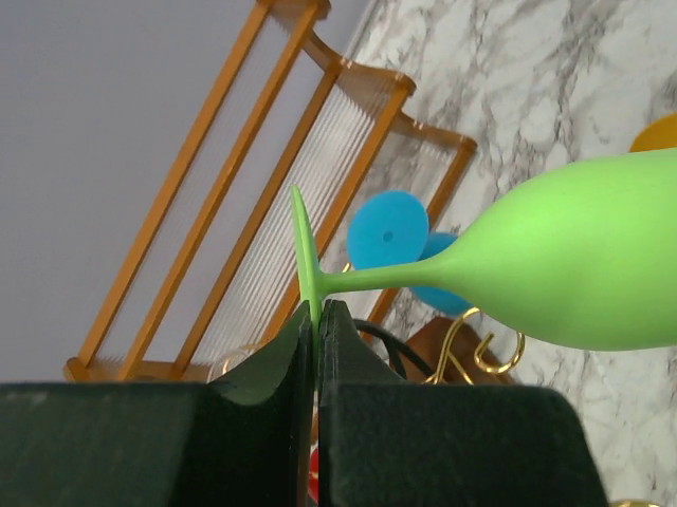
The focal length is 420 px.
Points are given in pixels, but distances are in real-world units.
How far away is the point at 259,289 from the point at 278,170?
248mm

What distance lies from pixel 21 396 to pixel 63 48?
1.988 ft

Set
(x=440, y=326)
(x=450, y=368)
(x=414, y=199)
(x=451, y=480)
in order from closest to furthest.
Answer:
(x=451, y=480) → (x=414, y=199) → (x=450, y=368) → (x=440, y=326)

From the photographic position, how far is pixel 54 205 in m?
0.535

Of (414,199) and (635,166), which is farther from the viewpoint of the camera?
(414,199)

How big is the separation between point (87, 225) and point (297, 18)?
39.7cm

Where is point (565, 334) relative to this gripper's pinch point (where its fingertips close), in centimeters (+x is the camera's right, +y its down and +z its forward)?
(9.1, 1.0, 0.5)

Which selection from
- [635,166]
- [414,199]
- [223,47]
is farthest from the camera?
[223,47]

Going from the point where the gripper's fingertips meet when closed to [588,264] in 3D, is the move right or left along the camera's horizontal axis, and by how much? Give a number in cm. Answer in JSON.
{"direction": "right", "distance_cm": 9.1}

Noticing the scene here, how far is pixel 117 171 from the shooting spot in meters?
0.577

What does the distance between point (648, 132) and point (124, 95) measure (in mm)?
597

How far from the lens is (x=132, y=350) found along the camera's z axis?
17.06 inches

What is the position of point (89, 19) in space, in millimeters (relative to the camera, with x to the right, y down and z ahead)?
(-305, -289, 494)

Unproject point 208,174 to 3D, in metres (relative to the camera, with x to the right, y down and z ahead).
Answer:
(-0.150, -0.095, 0.465)

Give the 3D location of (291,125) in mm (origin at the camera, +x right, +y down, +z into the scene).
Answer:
(-75, -198, 612)

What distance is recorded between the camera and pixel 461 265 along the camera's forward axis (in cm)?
15.6

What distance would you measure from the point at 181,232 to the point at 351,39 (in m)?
0.544

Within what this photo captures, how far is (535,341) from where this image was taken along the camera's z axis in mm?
492

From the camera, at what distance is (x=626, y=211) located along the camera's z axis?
13.5cm

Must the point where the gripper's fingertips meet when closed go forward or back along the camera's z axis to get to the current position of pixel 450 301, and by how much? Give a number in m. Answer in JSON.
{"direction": "forward", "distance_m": 0.262}

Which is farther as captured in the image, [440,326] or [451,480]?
[440,326]

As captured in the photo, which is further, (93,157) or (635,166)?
(93,157)

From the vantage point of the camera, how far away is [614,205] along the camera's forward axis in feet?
0.452

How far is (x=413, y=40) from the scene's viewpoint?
0.708 meters

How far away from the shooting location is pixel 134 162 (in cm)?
58.9

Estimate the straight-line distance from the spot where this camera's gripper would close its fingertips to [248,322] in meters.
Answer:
0.616

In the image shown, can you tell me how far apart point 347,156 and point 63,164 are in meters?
0.367
